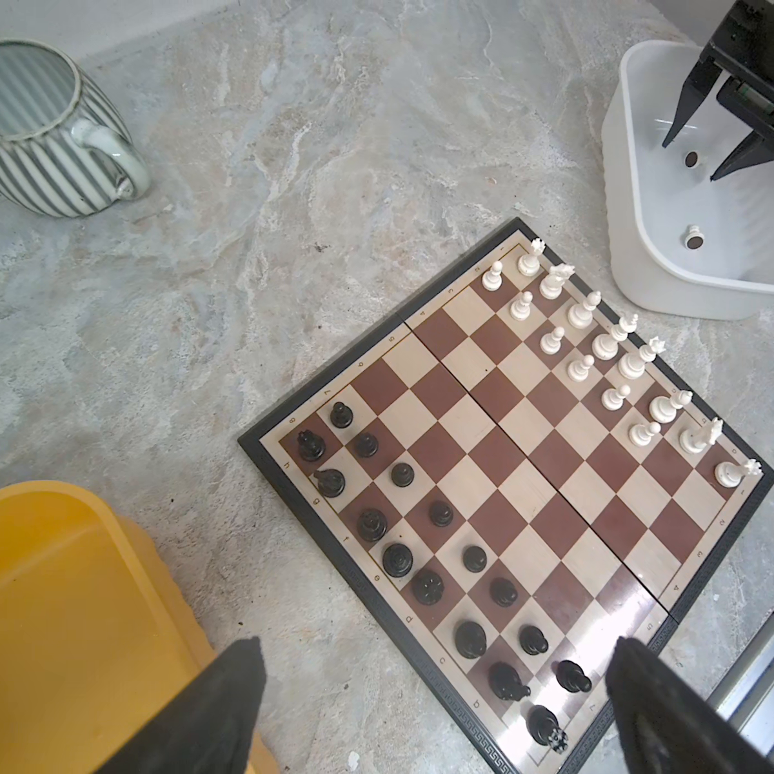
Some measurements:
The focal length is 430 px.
Sweeping the gripper from the image's left edge toward its right edge, which object does it meet first, the black plastic chessmen at (395, 560) or the white pawn at (662, 407)?
Answer: The black plastic chessmen
A person faces the camera. To push the black plastic chessmen at (395, 560) toward the white pawn at (662, 407), which way should they slide it, their right or left?
Answer: Left
Cropping away the upper part of the picture bit by bit, which of the white pawn at (662, 407) or the black plastic chessmen at (395, 560) is the last to remain?
Answer: The black plastic chessmen
